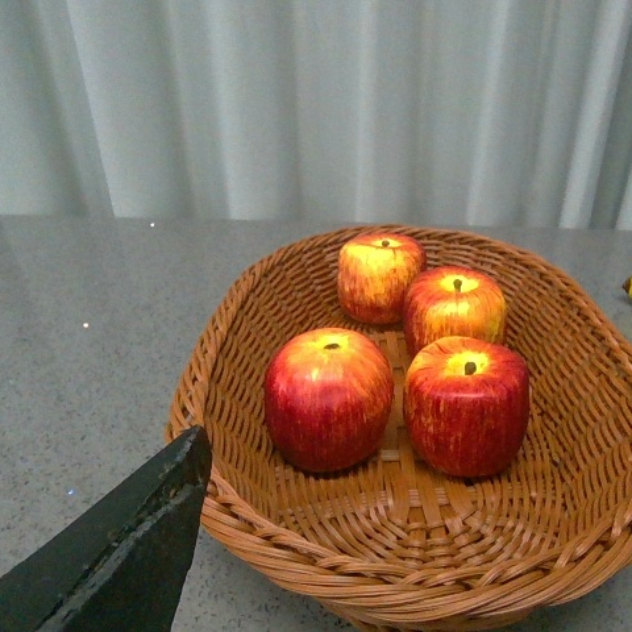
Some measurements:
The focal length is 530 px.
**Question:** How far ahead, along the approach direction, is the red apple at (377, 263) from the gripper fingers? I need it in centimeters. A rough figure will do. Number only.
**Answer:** 27

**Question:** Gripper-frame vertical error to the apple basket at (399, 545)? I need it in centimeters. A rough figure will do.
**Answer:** down 14

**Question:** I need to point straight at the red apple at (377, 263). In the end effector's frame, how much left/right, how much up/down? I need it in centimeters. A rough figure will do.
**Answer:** left 1, down 8

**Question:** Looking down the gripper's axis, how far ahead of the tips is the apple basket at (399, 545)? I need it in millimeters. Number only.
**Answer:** 78

